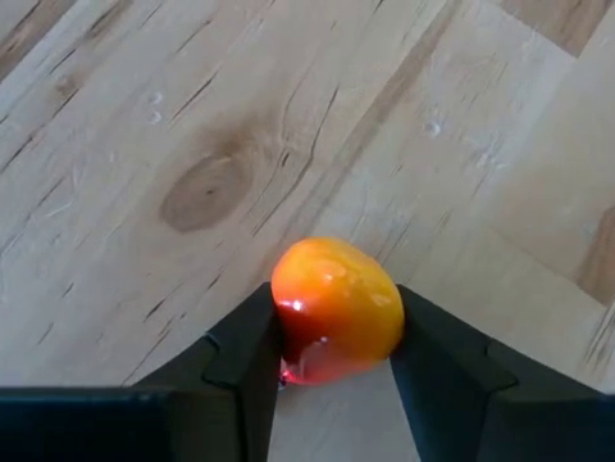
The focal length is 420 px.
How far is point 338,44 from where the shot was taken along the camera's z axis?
12.5 centimetres

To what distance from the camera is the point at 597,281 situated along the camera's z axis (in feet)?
0.406

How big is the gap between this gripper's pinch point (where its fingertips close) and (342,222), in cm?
2.3

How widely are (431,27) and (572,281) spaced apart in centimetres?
8.7

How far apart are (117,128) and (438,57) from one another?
9.7 centimetres

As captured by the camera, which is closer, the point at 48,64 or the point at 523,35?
the point at 48,64

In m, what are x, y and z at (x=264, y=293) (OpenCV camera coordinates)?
(-0.010, 0.014, 0.096)

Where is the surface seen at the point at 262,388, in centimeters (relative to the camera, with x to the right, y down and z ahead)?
(-0.8, 2.9, 7.5)

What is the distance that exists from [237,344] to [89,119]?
0.081 meters

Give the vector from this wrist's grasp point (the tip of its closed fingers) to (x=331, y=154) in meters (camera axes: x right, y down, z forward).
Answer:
(0.001, -0.042, 0.010)

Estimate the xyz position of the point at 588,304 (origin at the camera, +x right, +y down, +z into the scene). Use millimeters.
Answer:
(82, 21, 122)

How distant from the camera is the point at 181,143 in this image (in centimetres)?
11.4

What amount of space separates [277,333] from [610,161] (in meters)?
0.117

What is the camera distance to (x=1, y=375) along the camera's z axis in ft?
0.327

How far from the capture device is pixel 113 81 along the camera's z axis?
4.51 inches

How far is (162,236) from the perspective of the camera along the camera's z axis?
11.0 centimetres

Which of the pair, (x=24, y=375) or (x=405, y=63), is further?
(x=405, y=63)

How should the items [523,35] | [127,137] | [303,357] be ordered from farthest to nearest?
[523,35], [127,137], [303,357]

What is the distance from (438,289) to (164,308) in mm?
75

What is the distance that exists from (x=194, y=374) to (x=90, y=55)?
0.328 feet

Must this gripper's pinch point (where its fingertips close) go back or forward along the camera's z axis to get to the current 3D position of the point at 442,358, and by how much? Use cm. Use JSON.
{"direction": "back", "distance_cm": 4.0}

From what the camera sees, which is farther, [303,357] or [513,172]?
[513,172]

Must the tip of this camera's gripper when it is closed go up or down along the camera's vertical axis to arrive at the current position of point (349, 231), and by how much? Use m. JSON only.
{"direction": "up", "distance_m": 0.020}

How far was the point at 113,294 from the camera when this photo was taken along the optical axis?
4.18 inches

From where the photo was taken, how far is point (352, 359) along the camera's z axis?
0.296 feet

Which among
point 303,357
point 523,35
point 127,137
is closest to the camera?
point 303,357

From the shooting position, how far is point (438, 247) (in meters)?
0.119
